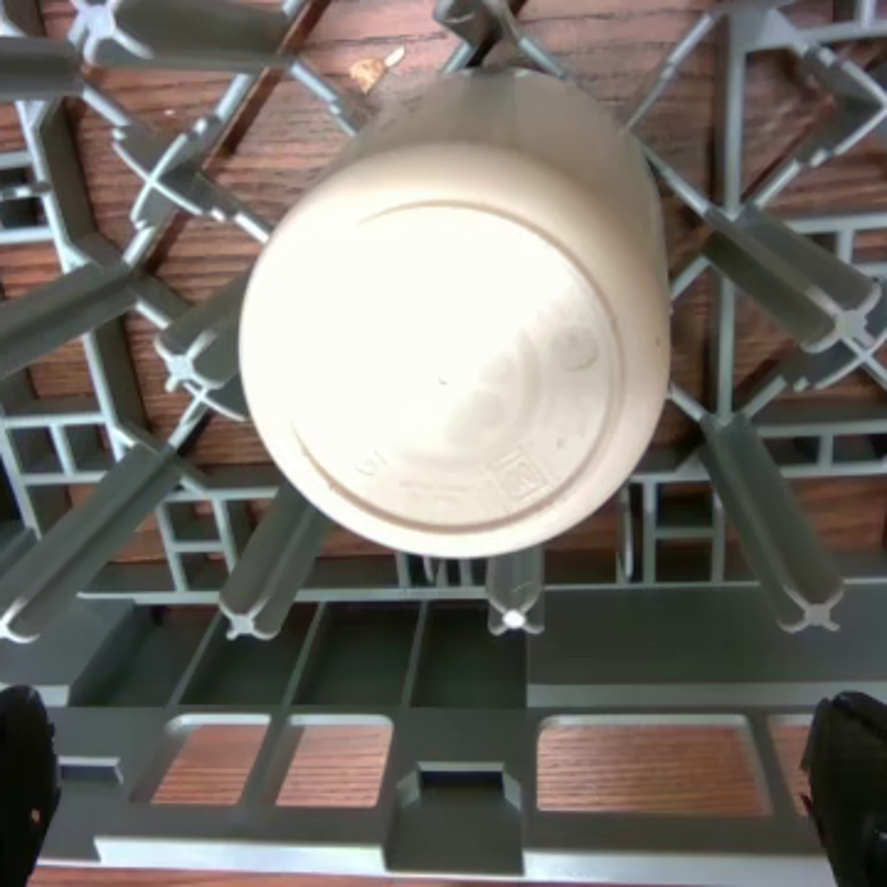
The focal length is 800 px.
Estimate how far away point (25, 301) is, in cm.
17.1
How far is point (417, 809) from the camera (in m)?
0.179
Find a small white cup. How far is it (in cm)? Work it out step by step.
Position in the image: (452, 311)
Edge pixels: (240, 312), (671, 312)
Size in the image = 671 - 240 = 431 px
Real size ≈ 5.5 cm
Depth = focal length * real size / size in the image = 800 * 5.5 / 431 = 10.2 cm
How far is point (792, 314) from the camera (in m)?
0.131
